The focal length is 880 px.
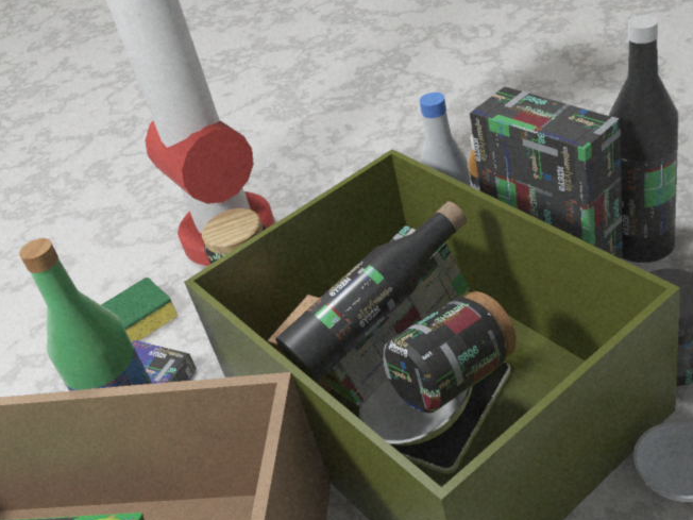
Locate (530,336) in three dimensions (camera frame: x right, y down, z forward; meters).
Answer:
(0.212, 0.088, 1.008)

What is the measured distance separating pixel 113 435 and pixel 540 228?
1.552ft

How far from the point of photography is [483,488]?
0.707 metres

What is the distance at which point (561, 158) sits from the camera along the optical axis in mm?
942

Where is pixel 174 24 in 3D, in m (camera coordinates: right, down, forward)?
(-0.204, -0.280, 1.051)

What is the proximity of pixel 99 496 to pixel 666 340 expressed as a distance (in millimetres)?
600

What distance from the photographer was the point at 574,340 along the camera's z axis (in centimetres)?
95.8

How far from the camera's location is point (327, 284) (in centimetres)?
107.4

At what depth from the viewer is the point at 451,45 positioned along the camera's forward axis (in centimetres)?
159.8

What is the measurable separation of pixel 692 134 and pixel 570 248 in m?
0.487

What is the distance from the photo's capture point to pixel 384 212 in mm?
1085

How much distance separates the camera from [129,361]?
0.893 meters

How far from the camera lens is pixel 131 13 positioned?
102.4 cm

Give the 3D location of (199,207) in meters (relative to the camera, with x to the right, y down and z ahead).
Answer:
(-0.200, -0.071, 1.205)

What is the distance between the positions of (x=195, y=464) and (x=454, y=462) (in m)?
0.261

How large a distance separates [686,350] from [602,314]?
0.290ft

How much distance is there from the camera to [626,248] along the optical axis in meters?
1.063

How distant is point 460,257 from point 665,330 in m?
0.304
